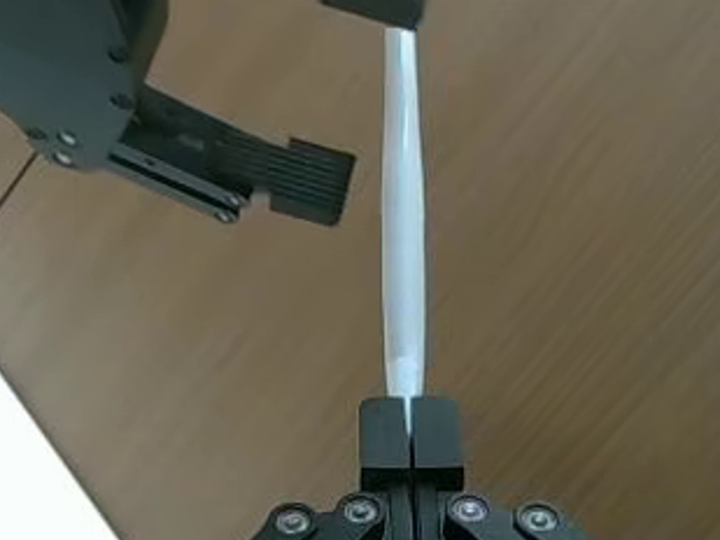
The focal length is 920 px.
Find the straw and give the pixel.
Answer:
[401,254]

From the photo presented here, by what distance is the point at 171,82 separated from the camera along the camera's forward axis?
898 millimetres

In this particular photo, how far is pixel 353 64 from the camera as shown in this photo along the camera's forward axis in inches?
30.18

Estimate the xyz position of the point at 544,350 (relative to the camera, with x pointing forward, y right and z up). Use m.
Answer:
(0.593, 0.119, -0.052)

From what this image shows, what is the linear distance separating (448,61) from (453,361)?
9.37 inches

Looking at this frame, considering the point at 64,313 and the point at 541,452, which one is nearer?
the point at 541,452

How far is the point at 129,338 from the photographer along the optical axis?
0.70 metres

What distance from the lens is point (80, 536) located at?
58.0cm

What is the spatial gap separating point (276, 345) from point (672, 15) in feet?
1.14

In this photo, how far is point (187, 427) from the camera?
24.51 inches

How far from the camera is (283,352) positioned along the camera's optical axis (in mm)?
625

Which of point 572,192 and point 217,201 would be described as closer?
point 217,201

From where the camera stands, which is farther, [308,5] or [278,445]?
[308,5]

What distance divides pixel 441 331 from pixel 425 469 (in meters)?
0.48

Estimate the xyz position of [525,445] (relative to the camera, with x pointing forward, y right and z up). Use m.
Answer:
(0.586, 0.106, -0.113)

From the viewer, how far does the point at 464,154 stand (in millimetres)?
670

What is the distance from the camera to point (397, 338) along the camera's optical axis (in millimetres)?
190

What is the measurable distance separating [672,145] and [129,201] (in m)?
0.42
